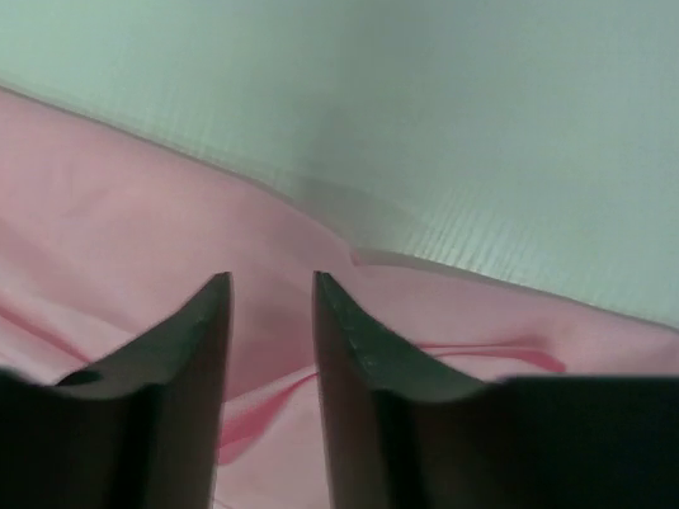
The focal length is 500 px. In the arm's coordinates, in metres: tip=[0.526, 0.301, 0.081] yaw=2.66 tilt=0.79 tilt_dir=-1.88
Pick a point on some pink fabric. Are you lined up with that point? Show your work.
Pink fabric: at (34, 232)
Spot straight below the gripper: (298, 247)
Error right in the image ≈ -0.129 m
Error up in the image ≈ 0.003 m
Image right, in the arm's axes = (cos(yaw), sin(yaw)) = (cos(2.66), sin(2.66)) = (-0.886, 0.463)
Image up, in the arm's axes = (-sin(yaw), cos(yaw)) = (-0.463, -0.886)
Move = error right · image right + error up · image up = -0.129 · (-0.886, 0.463) + 0.003 · (-0.463, -0.886) = (0.113, -0.062) m
Target = tip + move = (0.526, 0.301) + (0.113, -0.062) = (0.639, 0.239) m
Length of the move = √(0.113² + (-0.062)²) = 0.129 m
Lined up (within 0.02 m)? 0.129 ≥ 0.02, so no
